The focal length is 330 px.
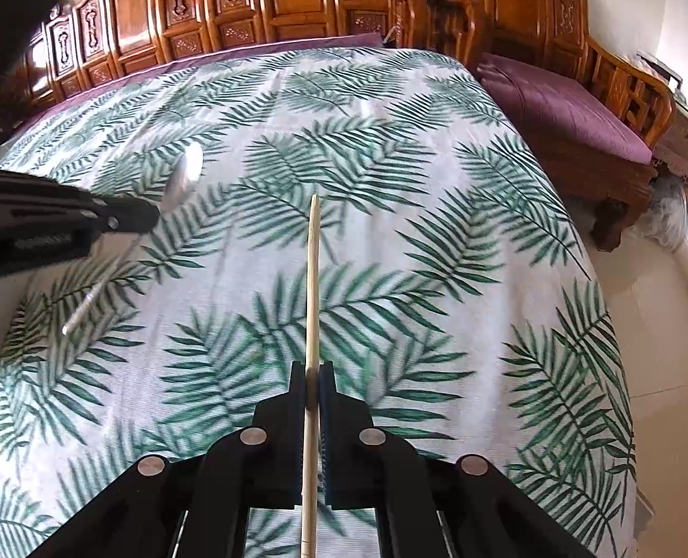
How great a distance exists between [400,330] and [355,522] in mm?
110

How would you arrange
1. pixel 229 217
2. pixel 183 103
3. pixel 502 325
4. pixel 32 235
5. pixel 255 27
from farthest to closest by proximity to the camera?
1. pixel 255 27
2. pixel 183 103
3. pixel 229 217
4. pixel 502 325
5. pixel 32 235

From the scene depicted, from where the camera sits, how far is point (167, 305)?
0.199 m

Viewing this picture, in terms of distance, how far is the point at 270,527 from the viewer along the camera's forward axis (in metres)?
0.125

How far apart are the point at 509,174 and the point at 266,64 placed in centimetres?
44.2

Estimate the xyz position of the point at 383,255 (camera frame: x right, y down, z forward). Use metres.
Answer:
(0.027, -0.016, 0.221)

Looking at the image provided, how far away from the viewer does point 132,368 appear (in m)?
0.172

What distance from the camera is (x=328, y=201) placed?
25.4cm

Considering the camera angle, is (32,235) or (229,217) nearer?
(32,235)

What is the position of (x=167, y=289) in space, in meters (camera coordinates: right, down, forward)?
(-0.124, 0.007, 0.207)

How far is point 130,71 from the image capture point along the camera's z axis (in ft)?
3.250

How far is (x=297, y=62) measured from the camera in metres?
0.466

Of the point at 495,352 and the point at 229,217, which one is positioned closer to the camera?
the point at 495,352

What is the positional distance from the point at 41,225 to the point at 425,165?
0.942ft

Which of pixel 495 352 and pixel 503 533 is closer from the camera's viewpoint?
pixel 503 533

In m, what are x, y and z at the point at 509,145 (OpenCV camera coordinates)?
(0.190, -0.152, 0.316)

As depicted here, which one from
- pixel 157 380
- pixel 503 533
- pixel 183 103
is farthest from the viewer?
pixel 183 103

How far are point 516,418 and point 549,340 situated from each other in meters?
0.060

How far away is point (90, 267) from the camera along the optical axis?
0.723 feet

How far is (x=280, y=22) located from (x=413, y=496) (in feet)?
4.370

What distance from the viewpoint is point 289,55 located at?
1.627 ft

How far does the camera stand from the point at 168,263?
22.0 centimetres

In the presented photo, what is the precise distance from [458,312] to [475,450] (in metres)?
0.085
